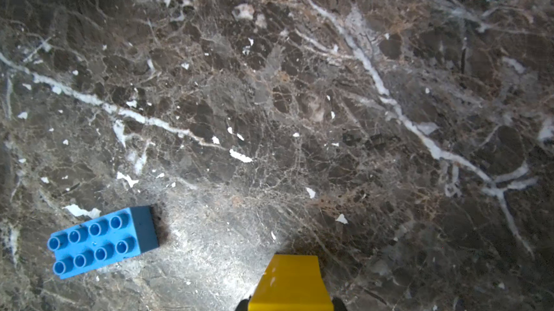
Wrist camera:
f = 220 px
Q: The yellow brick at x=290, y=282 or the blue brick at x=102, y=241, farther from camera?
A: blue brick
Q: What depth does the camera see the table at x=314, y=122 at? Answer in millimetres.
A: 158
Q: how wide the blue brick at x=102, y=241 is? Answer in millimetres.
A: 31
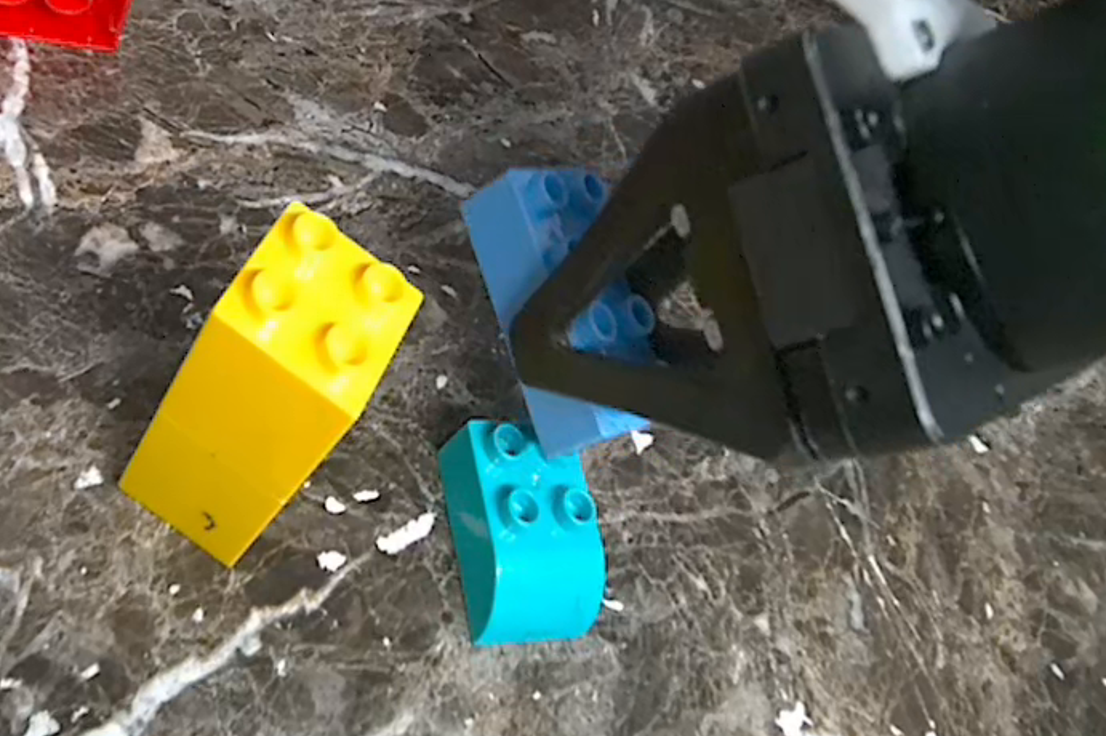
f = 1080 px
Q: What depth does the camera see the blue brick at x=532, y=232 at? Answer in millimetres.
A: 260
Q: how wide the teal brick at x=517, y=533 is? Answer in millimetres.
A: 36
